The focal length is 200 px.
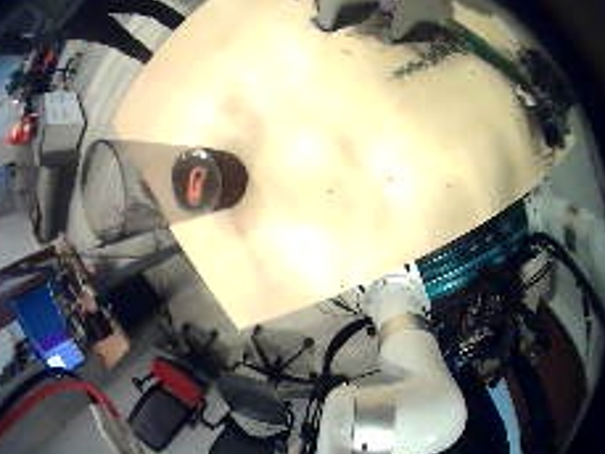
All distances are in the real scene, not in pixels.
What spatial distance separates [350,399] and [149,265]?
119.1cm

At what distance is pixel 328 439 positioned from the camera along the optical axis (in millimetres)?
135

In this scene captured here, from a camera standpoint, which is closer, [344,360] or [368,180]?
[368,180]

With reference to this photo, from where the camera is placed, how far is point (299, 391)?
133.8 cm

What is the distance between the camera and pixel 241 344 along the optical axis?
1.448 meters

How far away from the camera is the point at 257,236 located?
0.399 meters

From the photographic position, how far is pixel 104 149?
0.499ft

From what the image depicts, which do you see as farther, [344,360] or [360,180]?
[344,360]

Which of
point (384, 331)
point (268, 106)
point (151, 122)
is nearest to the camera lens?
point (384, 331)

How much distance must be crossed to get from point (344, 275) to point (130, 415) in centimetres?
206.7

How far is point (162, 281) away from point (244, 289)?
1.623 meters

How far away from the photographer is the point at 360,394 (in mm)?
170

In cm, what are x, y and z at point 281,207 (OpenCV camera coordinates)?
(-3.9, -3.9, 37.8)

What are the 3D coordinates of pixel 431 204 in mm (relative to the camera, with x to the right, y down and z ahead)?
(227, -46, 325)

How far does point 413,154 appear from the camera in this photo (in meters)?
0.316

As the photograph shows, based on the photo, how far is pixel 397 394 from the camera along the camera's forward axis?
0.155 metres

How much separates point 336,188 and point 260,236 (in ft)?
0.575

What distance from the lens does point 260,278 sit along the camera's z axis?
1.374 ft

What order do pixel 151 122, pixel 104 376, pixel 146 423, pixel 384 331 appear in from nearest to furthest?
pixel 384 331, pixel 151 122, pixel 146 423, pixel 104 376

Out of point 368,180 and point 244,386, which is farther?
point 244,386

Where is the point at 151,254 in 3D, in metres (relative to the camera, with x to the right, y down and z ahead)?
(-0.881, 0.135, 0.945)

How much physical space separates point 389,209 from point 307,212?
145mm

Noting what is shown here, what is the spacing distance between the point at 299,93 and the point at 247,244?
31.2 cm
